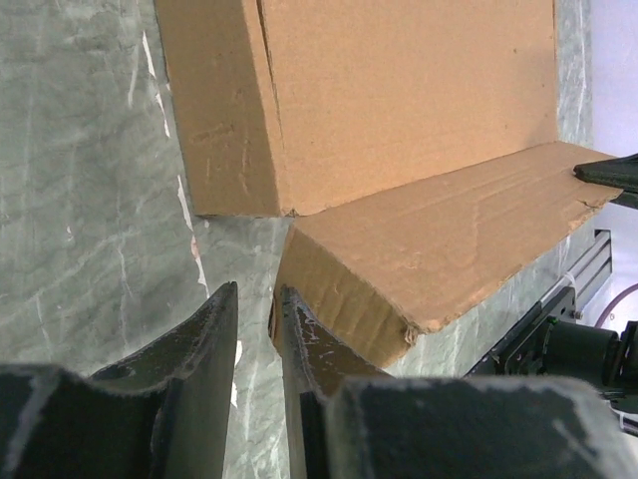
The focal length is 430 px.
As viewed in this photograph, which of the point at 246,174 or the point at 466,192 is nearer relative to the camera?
the point at 246,174

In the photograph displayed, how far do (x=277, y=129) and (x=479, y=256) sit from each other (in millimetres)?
84

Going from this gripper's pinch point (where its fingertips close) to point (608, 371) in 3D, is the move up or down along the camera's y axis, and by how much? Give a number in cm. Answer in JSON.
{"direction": "down", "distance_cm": 10.5}

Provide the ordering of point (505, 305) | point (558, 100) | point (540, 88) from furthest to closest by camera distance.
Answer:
1. point (558, 100)
2. point (505, 305)
3. point (540, 88)

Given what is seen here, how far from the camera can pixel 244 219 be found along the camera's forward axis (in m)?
0.21

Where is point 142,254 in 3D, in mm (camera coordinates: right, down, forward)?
(-73, 6, 171)

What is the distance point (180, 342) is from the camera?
0.09 m

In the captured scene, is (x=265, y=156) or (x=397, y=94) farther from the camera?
(x=397, y=94)

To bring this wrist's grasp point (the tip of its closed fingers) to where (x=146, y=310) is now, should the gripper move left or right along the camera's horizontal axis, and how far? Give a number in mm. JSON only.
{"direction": "left", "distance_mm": 52}

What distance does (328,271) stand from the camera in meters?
0.14

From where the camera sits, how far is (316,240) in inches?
5.70

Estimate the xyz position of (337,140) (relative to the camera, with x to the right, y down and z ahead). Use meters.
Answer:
(0.006, -0.037, 0.164)

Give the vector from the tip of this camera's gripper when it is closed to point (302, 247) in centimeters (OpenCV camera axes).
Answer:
(1.5, -1.5, 0.1)

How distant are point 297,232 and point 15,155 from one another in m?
0.10

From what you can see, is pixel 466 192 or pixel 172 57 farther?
pixel 466 192

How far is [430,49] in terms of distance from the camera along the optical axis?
0.21 metres

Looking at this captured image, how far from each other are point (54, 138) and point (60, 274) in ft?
0.16

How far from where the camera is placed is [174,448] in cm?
5.8

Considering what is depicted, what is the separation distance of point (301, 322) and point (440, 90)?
0.517 ft

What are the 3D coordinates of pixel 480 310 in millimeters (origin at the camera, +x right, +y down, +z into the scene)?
(142, 63, 396)

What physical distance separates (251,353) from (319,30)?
0.15 metres

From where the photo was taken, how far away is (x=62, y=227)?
0.15 meters

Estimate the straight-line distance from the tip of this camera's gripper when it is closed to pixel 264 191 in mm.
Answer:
35

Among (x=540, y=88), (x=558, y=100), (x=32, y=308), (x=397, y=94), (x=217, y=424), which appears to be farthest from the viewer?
(x=558, y=100)

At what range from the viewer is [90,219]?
0.511 feet

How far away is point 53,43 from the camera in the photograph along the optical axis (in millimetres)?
143

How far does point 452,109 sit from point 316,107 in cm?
9.9
